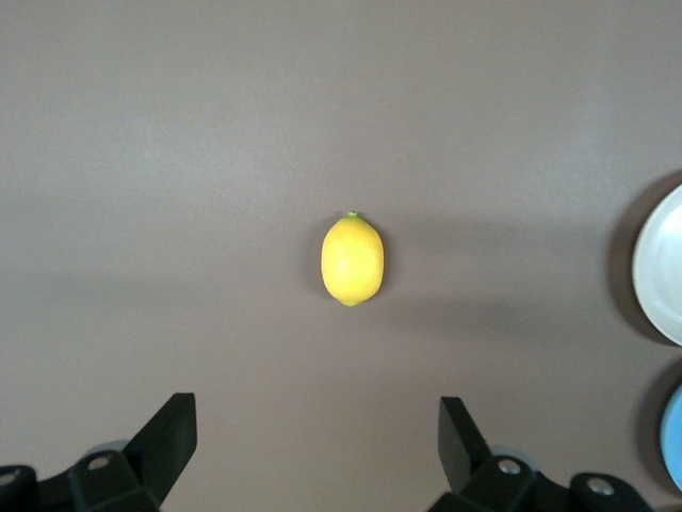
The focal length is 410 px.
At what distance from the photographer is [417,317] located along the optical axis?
456mm

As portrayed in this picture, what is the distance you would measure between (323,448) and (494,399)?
0.21m

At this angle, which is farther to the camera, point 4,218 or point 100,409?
point 100,409

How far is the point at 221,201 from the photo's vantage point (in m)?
0.44

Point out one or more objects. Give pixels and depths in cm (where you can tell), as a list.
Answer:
- beige plate (658, 268): 43.2 cm
- lemon (352, 259): 39.0 cm
- blue plate (671, 437)

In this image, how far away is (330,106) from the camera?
0.42 metres

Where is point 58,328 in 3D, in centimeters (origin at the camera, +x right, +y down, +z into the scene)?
(-32.6, 7.7, 46.5)

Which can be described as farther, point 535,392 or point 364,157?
point 535,392

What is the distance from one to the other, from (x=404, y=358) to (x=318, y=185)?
21.4 centimetres

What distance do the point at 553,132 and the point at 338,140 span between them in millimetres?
223

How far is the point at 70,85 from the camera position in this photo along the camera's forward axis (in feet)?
1.40

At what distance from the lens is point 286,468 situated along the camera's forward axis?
0.49 m

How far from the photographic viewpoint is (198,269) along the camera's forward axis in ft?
1.49

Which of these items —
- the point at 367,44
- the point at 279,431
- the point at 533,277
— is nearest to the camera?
the point at 367,44

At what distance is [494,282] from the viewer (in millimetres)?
449

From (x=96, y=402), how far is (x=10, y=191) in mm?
254

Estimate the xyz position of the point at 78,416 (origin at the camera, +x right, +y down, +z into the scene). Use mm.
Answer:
(-313, 183, 481)

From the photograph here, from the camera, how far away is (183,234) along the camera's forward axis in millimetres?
447
